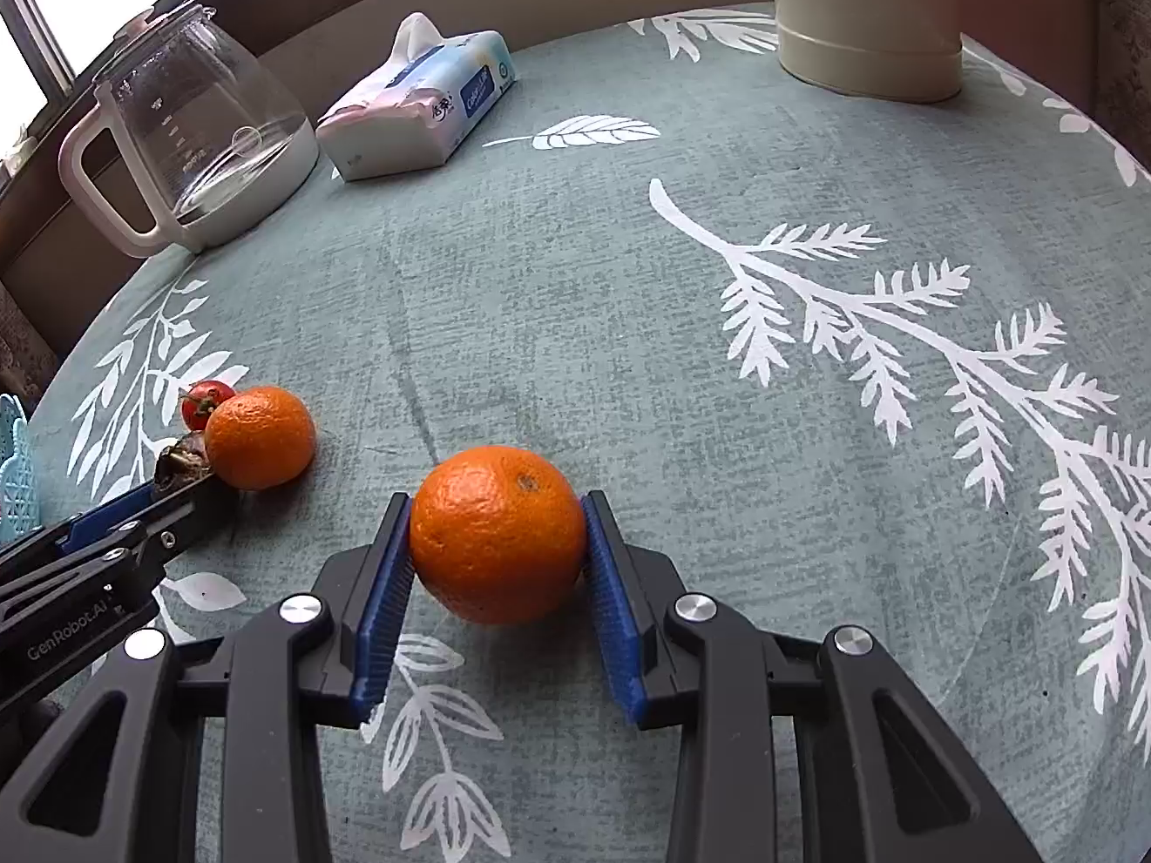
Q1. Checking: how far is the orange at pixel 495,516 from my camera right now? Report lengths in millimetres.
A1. around 98 millimetres

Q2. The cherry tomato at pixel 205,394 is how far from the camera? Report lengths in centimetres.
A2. around 20.4 centimetres

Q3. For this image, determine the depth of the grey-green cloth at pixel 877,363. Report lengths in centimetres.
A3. around 12.3 centimetres

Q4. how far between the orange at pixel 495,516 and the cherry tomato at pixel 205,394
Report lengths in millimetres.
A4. around 164 millimetres

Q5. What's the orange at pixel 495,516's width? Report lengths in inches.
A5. around 1.4 inches

